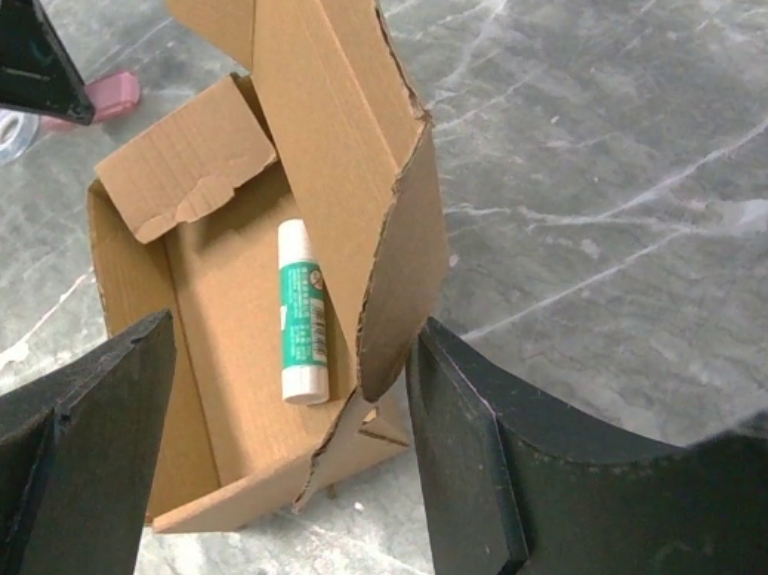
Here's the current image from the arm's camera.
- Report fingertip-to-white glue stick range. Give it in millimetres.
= 121
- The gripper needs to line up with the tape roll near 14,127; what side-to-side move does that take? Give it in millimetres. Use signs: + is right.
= -224
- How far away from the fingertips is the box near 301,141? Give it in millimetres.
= 117
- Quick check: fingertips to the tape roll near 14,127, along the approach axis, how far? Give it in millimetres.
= 301
